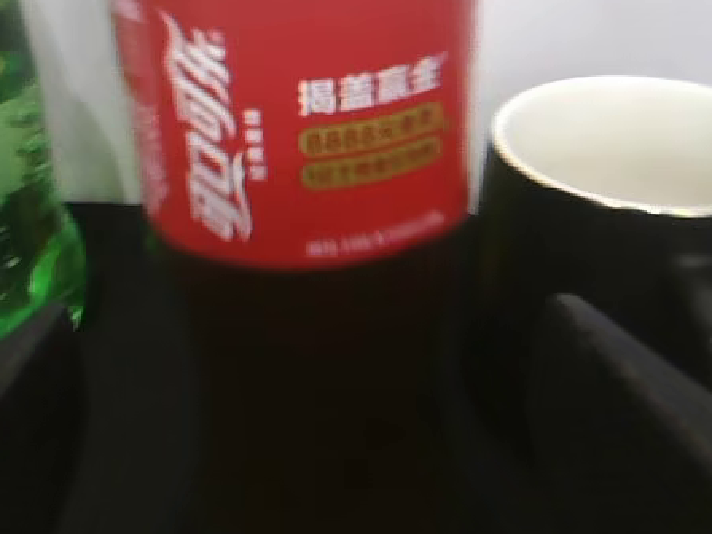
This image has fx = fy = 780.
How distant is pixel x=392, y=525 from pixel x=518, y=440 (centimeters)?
5.6 centimeters
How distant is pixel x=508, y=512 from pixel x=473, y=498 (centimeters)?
1.2 centimeters
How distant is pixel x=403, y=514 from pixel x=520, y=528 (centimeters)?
3.7 centimeters
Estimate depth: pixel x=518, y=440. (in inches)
11.3 inches
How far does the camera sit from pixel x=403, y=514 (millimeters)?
266 millimeters
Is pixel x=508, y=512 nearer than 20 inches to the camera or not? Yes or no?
yes
